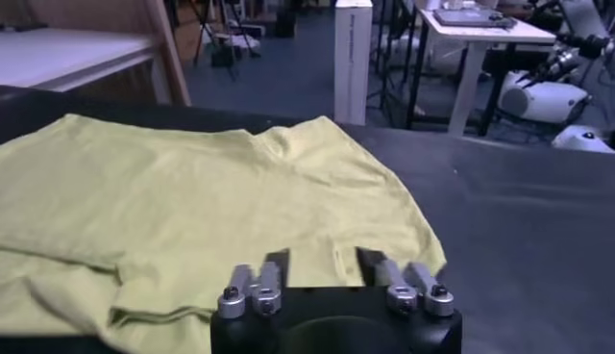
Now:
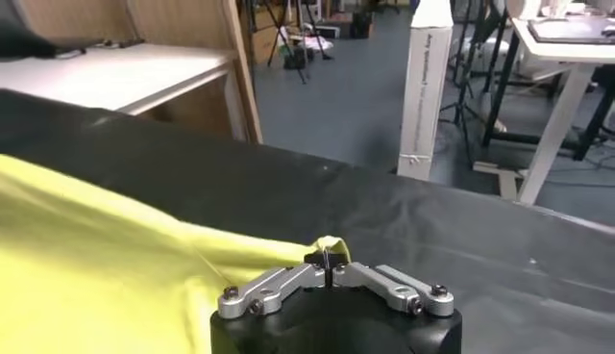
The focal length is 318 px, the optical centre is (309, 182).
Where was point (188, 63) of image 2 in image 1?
[106, 45]
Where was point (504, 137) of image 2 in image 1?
[422, 119]
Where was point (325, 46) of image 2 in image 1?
[252, 44]
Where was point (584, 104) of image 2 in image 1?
[483, 91]
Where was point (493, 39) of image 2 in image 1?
[406, 36]
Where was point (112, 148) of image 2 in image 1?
[26, 120]
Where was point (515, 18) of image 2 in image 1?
[423, 9]
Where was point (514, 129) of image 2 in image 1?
[430, 112]
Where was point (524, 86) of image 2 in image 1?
[435, 77]
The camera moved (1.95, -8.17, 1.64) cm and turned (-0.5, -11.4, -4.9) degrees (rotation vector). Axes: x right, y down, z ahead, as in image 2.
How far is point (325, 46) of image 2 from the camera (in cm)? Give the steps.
In image 1: (252, 44)
Lens distortion: small
Corrected for the turn = (252, 44) rotated by (0.5, 11.4, 4.9) degrees = (328, 41)
Disparity in y = 41 - 46 = -5 px, too small to triangulate
Depth by eye ≈ 434.6 cm
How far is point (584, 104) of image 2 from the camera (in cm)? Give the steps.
In image 1: (483, 91)
Lens distortion: small
Corrected for the turn = (483, 91) rotated by (0.5, 11.4, 4.9) degrees = (586, 95)
Disparity in y = 95 - 104 = -9 px, too small to triangulate
Depth by eye ≈ 247.6 cm
